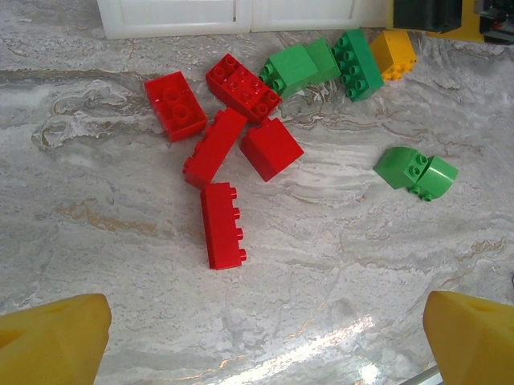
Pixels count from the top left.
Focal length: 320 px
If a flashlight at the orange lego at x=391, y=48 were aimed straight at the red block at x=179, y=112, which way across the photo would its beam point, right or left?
left

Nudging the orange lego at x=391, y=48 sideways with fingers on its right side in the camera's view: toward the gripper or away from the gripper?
toward the gripper

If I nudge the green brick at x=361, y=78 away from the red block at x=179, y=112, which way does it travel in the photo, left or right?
right

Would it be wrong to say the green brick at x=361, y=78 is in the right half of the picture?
no

